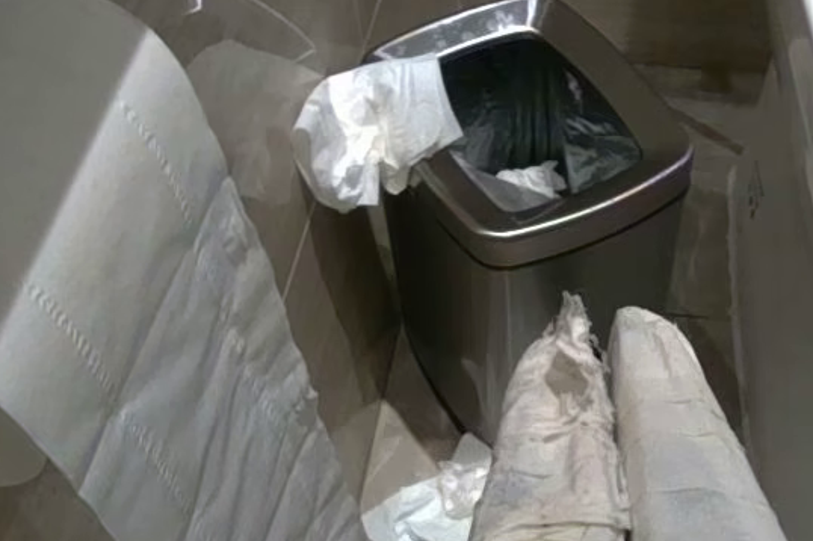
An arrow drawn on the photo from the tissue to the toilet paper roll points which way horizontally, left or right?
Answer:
Left
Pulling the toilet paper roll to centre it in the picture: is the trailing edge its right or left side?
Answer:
Left
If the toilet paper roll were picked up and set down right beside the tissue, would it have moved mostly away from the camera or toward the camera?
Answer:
Away from the camera
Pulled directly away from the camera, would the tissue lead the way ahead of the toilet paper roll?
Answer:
Yes
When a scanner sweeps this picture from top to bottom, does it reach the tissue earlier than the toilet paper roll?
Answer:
Yes
